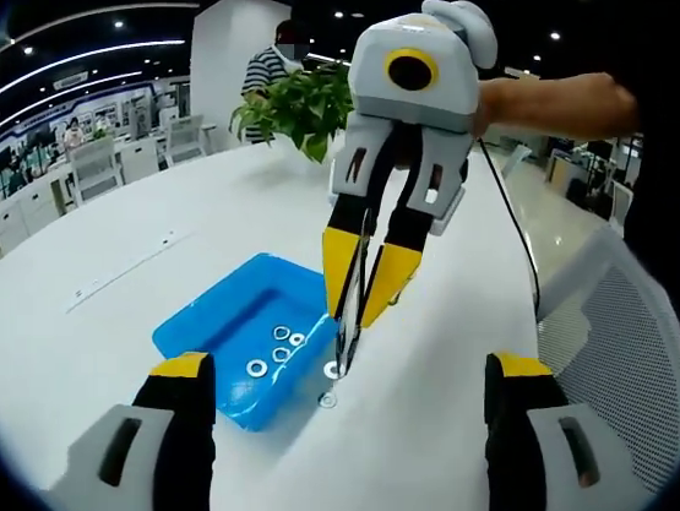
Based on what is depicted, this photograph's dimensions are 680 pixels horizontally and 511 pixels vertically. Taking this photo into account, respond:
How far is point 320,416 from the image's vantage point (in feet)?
0.62

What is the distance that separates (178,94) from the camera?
12.199 ft

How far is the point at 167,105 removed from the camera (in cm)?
366.1

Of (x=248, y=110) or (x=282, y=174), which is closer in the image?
(x=248, y=110)

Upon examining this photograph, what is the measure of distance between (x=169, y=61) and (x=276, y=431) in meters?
5.95

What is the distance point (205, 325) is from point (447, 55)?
29.2 centimetres

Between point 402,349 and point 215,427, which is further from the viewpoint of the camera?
point 402,349

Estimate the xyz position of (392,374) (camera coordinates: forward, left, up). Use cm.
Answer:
(22.9, -5.0, -11.6)

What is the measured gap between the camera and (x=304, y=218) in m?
0.50

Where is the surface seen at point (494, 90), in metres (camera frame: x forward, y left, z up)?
(0.167, -0.139, 0.148)

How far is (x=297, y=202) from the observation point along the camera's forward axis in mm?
559

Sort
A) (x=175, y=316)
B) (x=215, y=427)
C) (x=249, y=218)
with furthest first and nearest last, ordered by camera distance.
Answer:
(x=249, y=218)
(x=175, y=316)
(x=215, y=427)

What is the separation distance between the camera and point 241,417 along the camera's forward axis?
140 millimetres

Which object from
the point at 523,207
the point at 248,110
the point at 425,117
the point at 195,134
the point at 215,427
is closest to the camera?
the point at 425,117

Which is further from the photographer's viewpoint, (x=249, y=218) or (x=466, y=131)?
(x=249, y=218)

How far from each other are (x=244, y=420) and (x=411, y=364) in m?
0.17

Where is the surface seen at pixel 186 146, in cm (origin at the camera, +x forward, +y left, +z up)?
(218.1, 161.0, 110.7)

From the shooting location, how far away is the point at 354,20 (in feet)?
9.96

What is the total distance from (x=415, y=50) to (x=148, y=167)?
2.62 meters

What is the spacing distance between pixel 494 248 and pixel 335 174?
0.42m

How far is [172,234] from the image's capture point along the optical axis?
16.58 inches

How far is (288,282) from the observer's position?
11.58 inches

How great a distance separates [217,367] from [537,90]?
41.0cm
